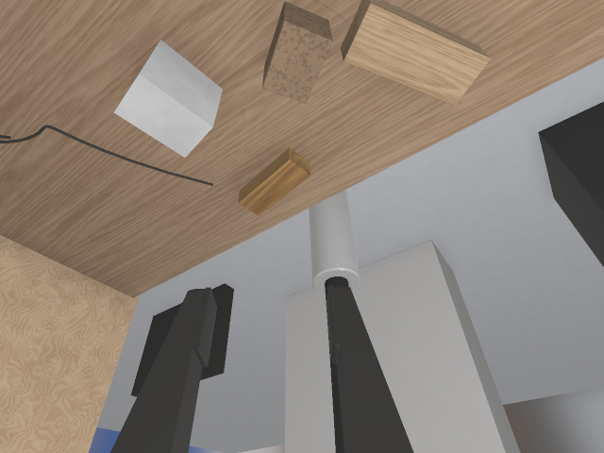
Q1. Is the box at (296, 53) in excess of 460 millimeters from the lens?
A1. no

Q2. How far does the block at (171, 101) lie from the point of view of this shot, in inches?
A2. The depth is 12.8 inches.

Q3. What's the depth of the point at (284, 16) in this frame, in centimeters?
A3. Looks like 30.5 centimeters.

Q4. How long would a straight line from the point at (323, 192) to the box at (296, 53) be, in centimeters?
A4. Just about 22.7 centimeters.

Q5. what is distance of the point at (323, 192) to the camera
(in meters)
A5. Maybe 0.516 meters.

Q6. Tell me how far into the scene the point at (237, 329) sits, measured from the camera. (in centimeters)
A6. 235.4 centimeters, roughly.

